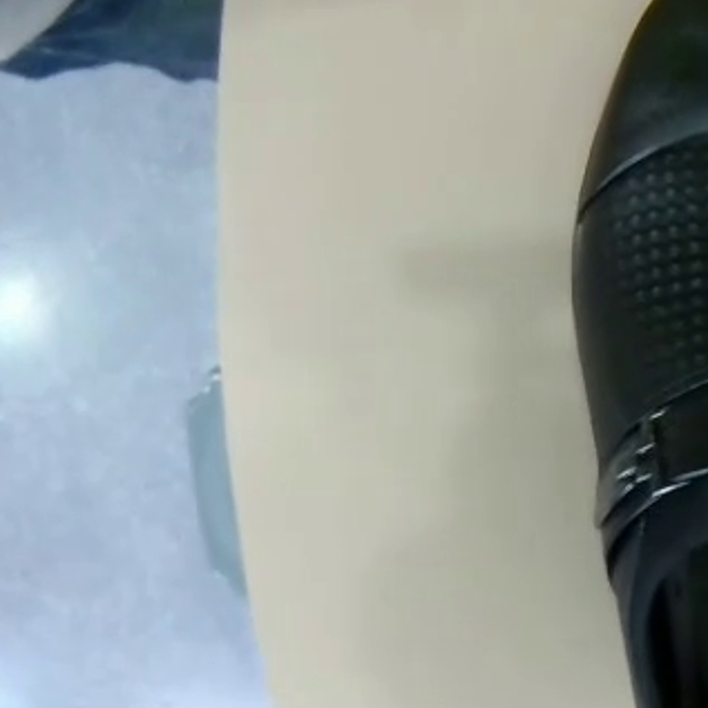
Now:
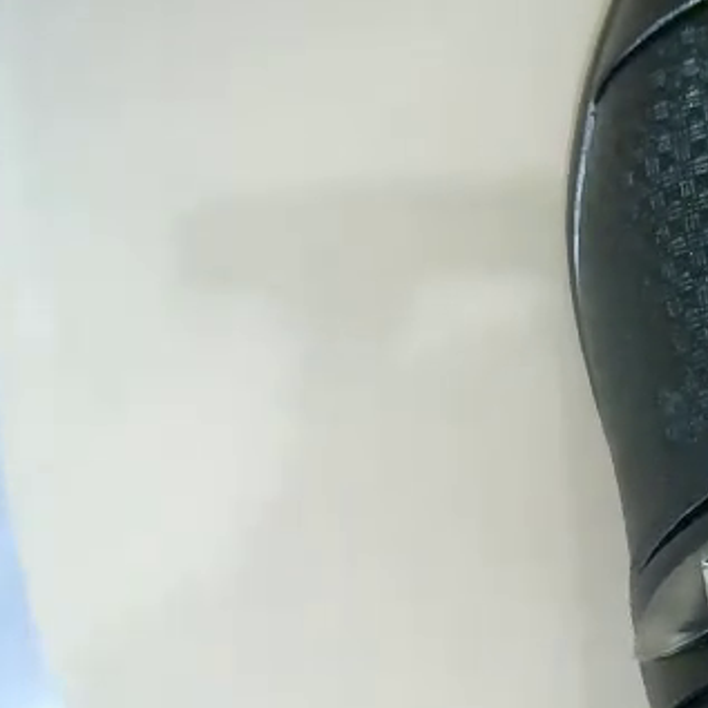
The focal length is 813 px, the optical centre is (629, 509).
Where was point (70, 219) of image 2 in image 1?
[285, 285]
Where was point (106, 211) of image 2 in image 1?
[307, 282]
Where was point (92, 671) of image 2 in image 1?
[279, 563]
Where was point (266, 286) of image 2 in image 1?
[404, 330]
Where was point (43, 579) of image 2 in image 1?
[254, 502]
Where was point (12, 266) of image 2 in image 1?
[246, 310]
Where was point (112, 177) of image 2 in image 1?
[311, 262]
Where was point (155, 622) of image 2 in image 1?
[325, 530]
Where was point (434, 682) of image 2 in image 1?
[498, 576]
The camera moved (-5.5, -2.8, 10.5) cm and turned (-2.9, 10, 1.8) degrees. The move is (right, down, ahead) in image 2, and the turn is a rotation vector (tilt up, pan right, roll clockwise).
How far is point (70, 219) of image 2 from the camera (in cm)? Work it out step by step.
Match in image 1: (285, 285)
Lens distortion: too large to triangulate
Estimated depth ≈ 13.5 cm
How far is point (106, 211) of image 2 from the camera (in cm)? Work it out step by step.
Match in image 1: (307, 282)
Lens distortion: too large to triangulate
Estimated depth ≈ 13.6 cm
